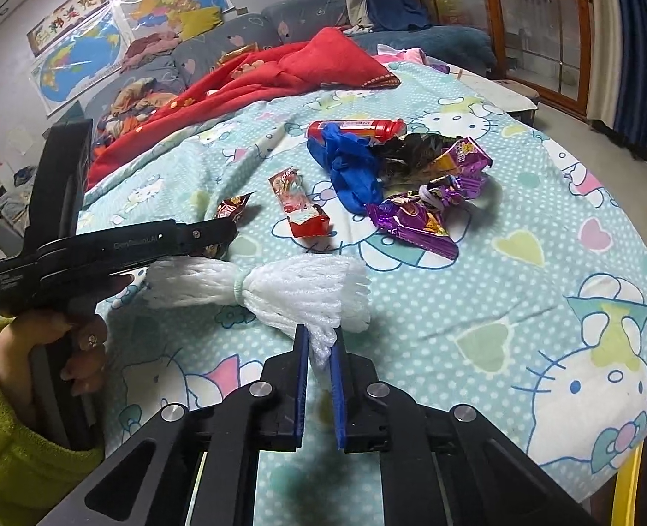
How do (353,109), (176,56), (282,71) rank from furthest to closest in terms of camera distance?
1. (176,56)
2. (282,71)
3. (353,109)

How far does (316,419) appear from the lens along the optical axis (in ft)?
0.368

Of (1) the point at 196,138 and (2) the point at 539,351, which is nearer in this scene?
(2) the point at 539,351

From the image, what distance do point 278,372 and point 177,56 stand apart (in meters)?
2.755

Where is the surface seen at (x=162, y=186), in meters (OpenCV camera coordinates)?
(-0.225, -0.107, 0.339)

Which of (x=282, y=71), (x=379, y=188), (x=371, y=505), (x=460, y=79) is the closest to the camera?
(x=371, y=505)

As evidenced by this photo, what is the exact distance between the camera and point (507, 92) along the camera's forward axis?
0.603m

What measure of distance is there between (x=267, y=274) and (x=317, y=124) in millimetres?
191

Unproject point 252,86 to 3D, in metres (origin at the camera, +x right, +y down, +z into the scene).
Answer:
(-0.130, -0.331, 0.442)

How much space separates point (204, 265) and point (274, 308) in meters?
0.052

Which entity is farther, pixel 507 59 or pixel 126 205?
pixel 507 59

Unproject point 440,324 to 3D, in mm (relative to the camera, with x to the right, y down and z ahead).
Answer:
(59, 31, 132)

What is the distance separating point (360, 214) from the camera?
19.9 centimetres

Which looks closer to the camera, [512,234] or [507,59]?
[512,234]

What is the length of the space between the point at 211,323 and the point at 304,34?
2958 millimetres

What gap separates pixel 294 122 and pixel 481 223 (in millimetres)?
273

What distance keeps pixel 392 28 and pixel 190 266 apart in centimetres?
241.2

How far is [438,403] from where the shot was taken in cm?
10.7

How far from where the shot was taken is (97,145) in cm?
131.5

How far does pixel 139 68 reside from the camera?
162.2cm

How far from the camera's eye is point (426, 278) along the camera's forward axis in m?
0.152

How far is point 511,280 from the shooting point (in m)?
0.133

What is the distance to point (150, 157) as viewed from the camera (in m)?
0.465
